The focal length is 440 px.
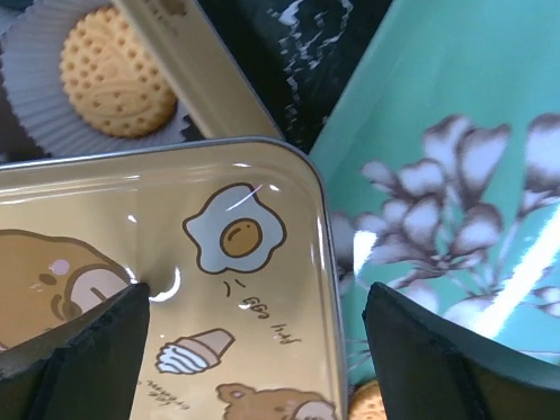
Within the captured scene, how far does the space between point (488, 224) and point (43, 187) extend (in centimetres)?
15.6

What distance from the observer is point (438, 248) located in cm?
17.9

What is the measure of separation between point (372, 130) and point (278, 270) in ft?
0.23

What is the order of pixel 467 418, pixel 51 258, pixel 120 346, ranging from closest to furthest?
pixel 467 418 → pixel 120 346 → pixel 51 258

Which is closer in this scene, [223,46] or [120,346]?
[120,346]

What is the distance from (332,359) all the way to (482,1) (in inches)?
5.12

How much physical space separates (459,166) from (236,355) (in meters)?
0.11

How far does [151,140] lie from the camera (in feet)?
0.56

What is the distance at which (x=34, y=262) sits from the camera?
137mm

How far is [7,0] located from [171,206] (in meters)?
0.13

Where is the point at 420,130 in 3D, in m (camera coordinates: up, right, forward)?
(0.029, 0.051, 0.166)

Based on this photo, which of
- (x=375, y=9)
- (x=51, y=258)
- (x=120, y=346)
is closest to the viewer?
(x=120, y=346)

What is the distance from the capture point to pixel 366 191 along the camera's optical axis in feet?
0.58

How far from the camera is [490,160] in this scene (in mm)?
164

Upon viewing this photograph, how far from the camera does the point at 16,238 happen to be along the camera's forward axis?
0.431ft

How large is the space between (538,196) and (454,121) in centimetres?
4.2

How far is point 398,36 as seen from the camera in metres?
0.16

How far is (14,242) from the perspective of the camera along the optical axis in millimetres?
133

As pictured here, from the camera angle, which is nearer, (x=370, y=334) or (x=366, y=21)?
(x=370, y=334)

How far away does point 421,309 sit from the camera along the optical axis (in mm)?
116

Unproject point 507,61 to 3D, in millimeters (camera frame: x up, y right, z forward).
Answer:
(50, 76, 153)

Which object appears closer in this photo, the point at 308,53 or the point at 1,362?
the point at 1,362

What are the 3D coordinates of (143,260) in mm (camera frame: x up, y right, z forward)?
(-16, -43, 135)
